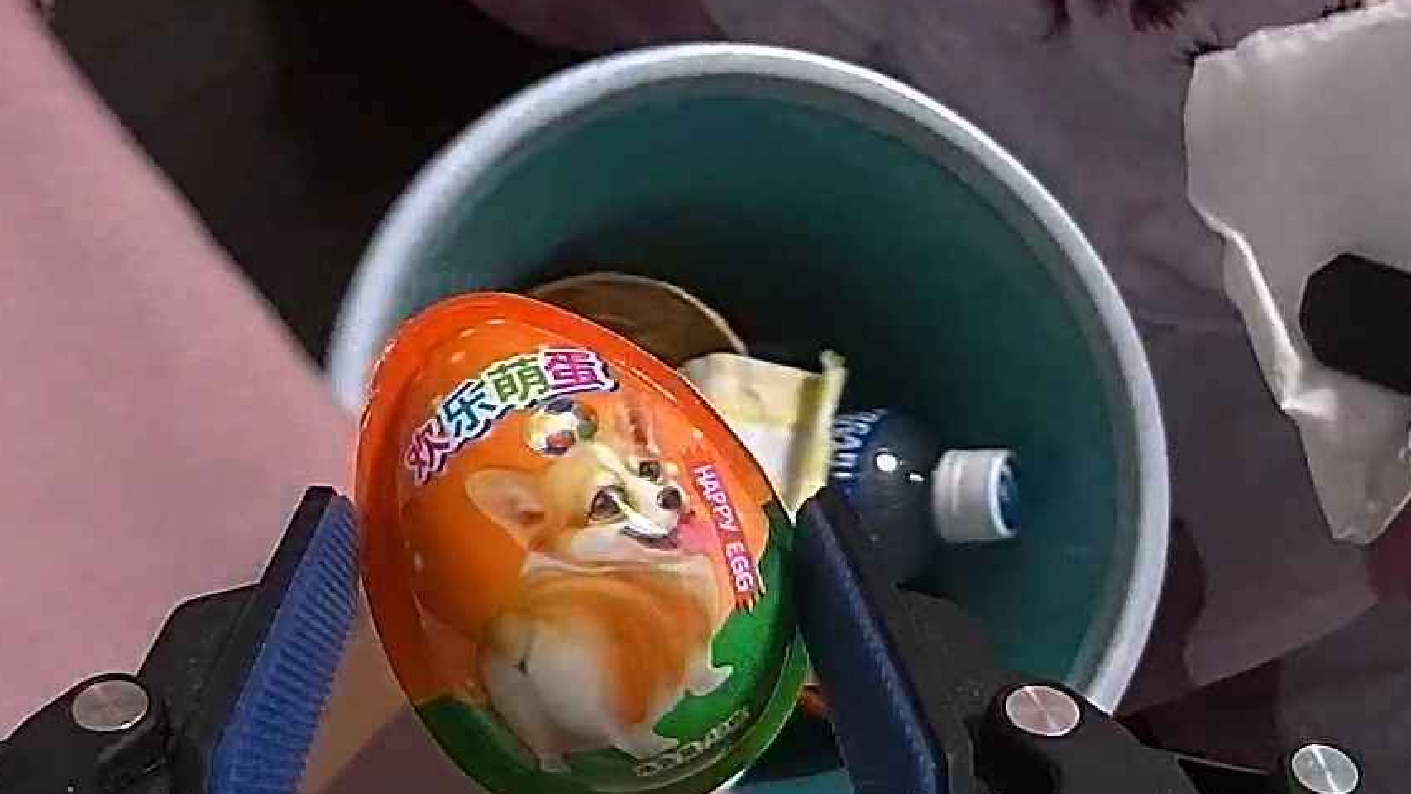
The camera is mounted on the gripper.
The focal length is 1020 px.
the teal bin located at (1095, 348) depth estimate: 0.28 metres.
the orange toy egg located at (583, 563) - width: 0.05 metres.
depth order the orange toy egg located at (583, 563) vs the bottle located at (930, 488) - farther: The bottle.
